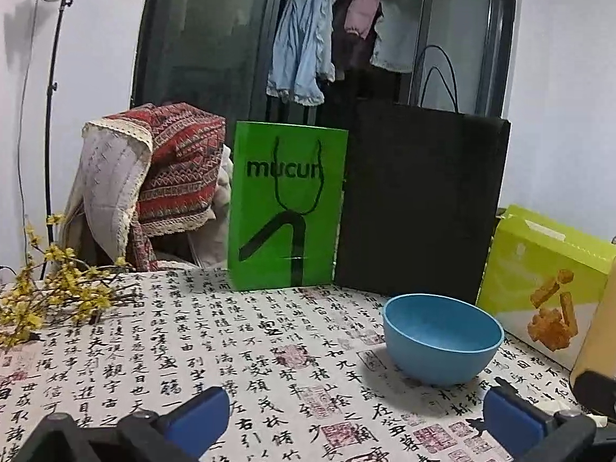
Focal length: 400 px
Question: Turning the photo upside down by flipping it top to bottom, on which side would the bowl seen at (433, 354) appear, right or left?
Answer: right

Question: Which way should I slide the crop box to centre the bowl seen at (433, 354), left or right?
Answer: right

